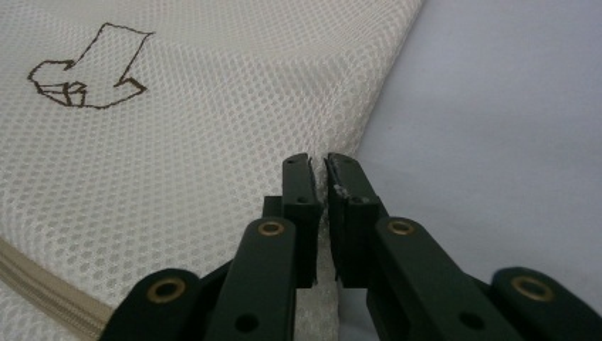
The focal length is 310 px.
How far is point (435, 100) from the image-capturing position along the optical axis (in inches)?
4.97

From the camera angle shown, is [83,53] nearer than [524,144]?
No

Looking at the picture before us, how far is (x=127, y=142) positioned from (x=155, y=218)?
59mm

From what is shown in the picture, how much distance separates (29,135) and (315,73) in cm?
14.6

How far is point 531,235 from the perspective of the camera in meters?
0.096

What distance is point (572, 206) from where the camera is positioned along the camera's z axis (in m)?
0.097

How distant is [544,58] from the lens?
4.95 inches

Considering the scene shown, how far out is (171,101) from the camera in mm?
162

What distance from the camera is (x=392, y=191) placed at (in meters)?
0.111

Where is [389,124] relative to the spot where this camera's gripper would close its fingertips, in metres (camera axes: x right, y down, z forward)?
(0.027, -0.025, 0.012)

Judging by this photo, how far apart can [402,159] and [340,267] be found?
55 millimetres

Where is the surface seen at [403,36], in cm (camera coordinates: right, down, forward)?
(4.7, -6.1, 14.0)

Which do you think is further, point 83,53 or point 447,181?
point 83,53

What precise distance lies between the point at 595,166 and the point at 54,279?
17.8 cm

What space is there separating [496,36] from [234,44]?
0.127 metres

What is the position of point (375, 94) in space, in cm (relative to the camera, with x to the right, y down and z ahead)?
(2.9, -2.9, 12.0)

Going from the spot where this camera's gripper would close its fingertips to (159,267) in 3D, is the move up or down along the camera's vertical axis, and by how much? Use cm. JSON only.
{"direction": "down", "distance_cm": 2.4}

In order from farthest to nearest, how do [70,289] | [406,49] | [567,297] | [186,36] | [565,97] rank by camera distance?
[186,36] → [406,49] → [565,97] → [70,289] → [567,297]

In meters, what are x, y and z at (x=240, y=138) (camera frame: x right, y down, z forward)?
(-0.026, -0.014, 0.132)

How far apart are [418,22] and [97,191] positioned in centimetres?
16.2

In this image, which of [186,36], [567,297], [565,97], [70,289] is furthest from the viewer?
[186,36]

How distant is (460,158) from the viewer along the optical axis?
0.112 metres

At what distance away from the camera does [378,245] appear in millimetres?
67

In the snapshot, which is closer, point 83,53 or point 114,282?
point 114,282

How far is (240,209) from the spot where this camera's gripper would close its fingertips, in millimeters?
31

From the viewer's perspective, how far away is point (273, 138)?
0.126m

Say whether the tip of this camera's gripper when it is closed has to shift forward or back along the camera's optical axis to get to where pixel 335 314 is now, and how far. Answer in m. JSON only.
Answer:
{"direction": "back", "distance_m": 0.027}
